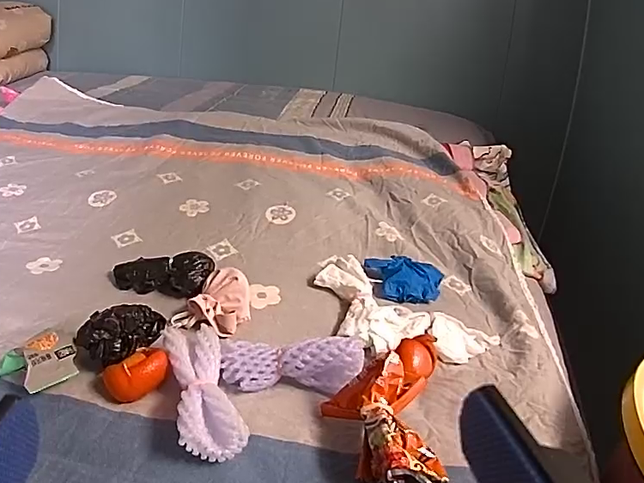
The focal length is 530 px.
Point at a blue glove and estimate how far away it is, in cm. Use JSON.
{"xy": [404, 277], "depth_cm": 62.2}
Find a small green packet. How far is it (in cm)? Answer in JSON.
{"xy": [44, 360], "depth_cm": 43.3}
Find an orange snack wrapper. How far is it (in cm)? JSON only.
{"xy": [398, 451], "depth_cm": 33.9}
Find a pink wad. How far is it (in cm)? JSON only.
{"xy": [224, 300], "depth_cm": 57.2}
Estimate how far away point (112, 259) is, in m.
0.684
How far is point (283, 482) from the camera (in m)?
0.374
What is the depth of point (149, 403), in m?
0.449
